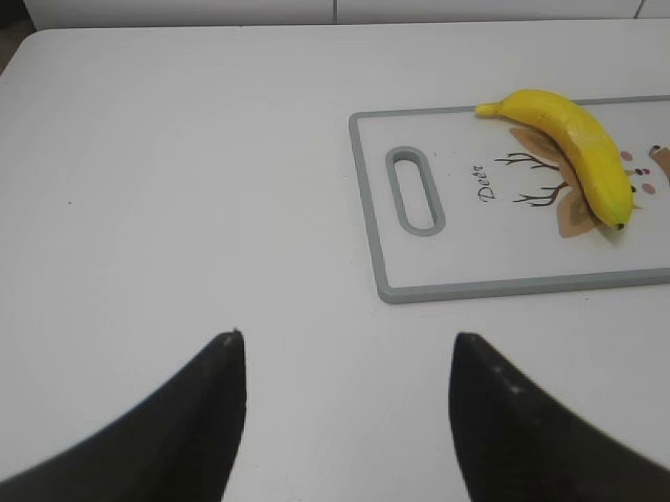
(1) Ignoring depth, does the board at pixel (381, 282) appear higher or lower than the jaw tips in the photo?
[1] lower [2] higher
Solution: [2] higher
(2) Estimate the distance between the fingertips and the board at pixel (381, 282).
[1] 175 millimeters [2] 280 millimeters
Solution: [2] 280 millimeters
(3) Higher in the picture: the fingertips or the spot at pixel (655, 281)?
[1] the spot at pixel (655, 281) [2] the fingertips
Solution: [1] the spot at pixel (655, 281)
